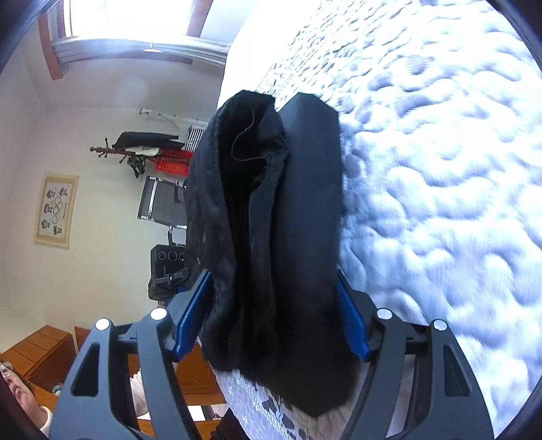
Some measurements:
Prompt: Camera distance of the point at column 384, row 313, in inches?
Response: 2.8 inches.

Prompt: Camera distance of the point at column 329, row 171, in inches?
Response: 4.6 inches.

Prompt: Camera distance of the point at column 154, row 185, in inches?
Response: 70.3 inches.

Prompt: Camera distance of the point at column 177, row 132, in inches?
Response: 97.2 inches.

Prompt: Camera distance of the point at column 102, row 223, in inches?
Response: 79.1 inches.

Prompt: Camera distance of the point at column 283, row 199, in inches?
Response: 4.5 inches.

